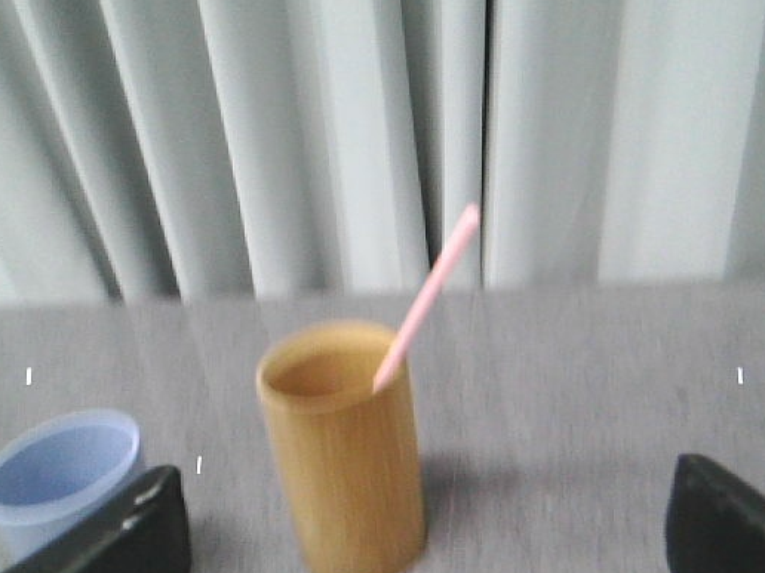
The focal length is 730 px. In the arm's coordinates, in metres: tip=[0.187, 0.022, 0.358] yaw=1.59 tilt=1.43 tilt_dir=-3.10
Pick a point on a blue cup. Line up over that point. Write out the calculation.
Blue cup: at (63, 468)
Going straight down, the gripper lands: below the image
Gap right in the image: about -0.240 m
Gap up in the image: about 0.239 m
Image right, in the arm's axes = (cos(yaw), sin(yaw)) = (cos(1.59), sin(1.59)) = (-0.019, 1.000)
Image up, in the arm's axes = (-sin(yaw), cos(yaw)) = (-1.000, -0.019)
Move = gap right * image right + gap up * image up = -0.240 * (-0.019, 1.000) + 0.239 * (-1.000, -0.019) = (-0.234, -0.245) m
Goal = tip + move = (0.187, 0.022) + (-0.234, -0.245) = (-0.047, -0.223) m
Length of the move = sqrt((-0.234)^2 + (-0.245)^2) = 0.339 m
Already lined up (within 0.02 m)? 0.339 >= 0.02, so no
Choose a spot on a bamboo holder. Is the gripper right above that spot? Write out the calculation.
Bamboo holder: at (343, 439)
Going straight down, the gripper lands: below the image
Gap right in the image: about -0.070 m
Gap up in the image: about 0.209 m
Image right, in the arm's axes = (cos(yaw), sin(yaw)) = (cos(1.59), sin(1.59)) = (-0.019, 1.000)
Image up, in the arm's axes = (-sin(yaw), cos(yaw)) = (-1.000, -0.019)
Move = gap right * image right + gap up * image up = -0.070 * (-0.019, 1.000) + 0.209 * (-1.000, -0.019) = (-0.208, -0.074) m
Goal = tip + move = (0.187, 0.022) + (-0.208, -0.074) = (-0.021, -0.052) m
Length of the move = sqrt((-0.208)^2 + (-0.074)^2) = 0.221 m
Lined up (within 0.02 m)? 0.221 >= 0.02, so no
